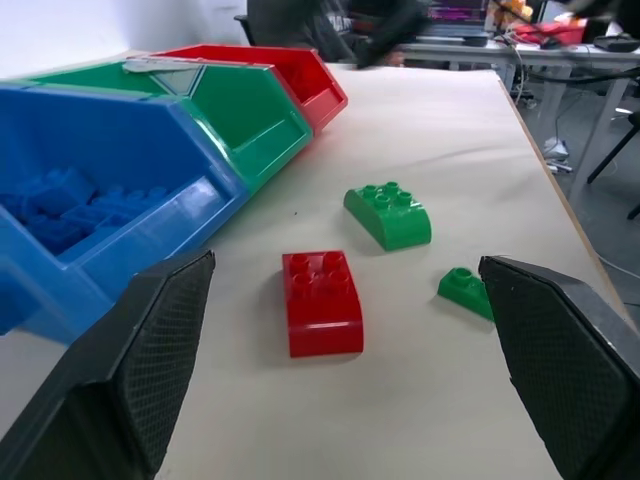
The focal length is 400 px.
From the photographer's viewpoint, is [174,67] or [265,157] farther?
[174,67]

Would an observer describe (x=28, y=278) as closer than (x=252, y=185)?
Yes

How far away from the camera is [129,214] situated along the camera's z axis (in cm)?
23.4

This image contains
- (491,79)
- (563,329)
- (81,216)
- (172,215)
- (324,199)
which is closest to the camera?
(563,329)

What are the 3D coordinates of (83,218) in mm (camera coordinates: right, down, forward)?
(-141, -14, 234)

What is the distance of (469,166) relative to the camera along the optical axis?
1.147ft

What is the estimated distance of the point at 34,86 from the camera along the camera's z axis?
24.5 cm

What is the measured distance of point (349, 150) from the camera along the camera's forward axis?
38.5cm

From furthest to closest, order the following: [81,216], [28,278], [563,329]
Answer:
[81,216], [28,278], [563,329]

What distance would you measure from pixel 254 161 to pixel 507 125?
0.338m

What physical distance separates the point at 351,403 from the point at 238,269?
104mm

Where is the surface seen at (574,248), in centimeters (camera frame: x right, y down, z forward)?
(15.7, 0.4, 24.0)

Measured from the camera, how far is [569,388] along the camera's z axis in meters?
0.067

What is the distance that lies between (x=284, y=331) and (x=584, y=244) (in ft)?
0.644

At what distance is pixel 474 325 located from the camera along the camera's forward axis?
0.183 metres

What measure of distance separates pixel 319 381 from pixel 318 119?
25.6 cm

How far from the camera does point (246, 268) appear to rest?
0.222 meters

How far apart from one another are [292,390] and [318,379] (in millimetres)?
11

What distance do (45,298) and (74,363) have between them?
9.3 centimetres

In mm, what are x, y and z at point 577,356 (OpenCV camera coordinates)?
(44, 19, 66)

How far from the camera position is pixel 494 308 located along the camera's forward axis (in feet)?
0.315

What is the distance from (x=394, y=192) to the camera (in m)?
0.263

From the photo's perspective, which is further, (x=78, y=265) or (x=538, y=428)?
(x=78, y=265)
